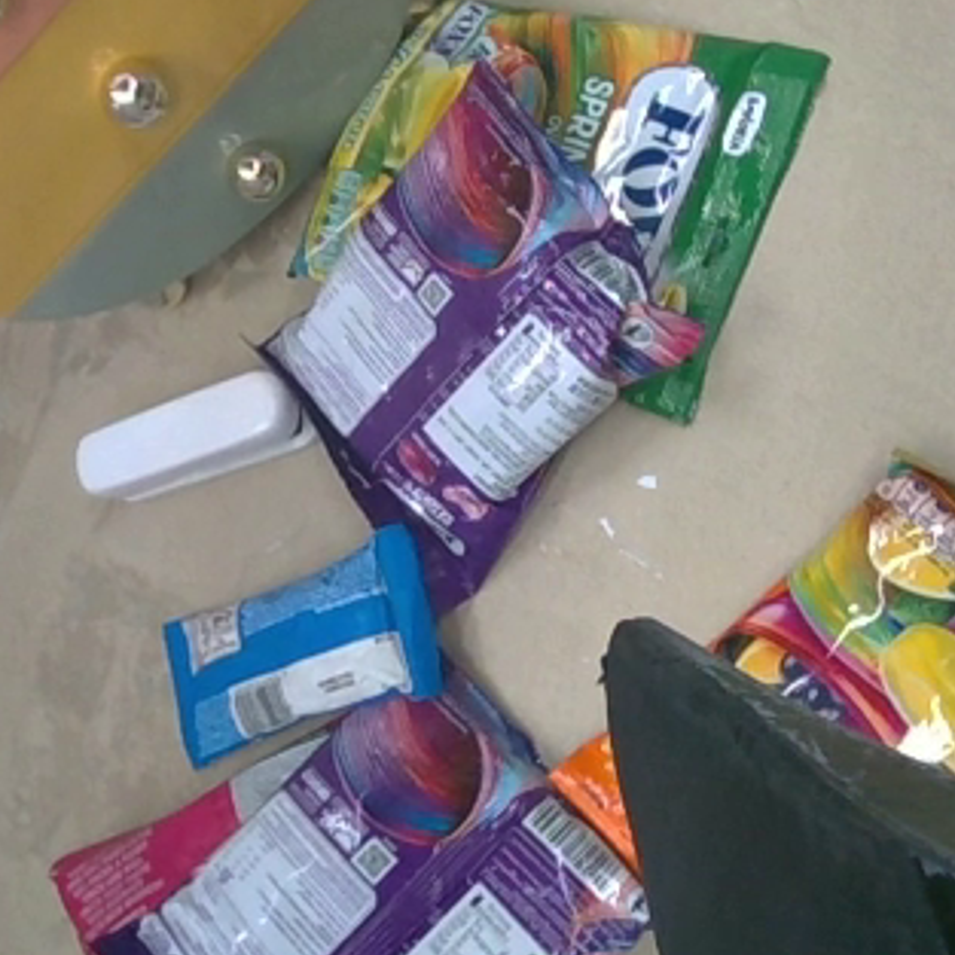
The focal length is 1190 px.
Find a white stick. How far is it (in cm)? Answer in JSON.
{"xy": [199, 440], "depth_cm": 47.8}
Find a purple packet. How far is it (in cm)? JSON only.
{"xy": [471, 321], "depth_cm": 41.7}
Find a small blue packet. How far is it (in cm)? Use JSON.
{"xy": [303, 648], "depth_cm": 45.1}
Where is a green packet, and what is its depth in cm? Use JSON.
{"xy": [697, 135], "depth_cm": 42.3}
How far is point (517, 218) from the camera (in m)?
0.402
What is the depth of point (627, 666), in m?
0.139
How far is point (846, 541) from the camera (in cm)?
37.6
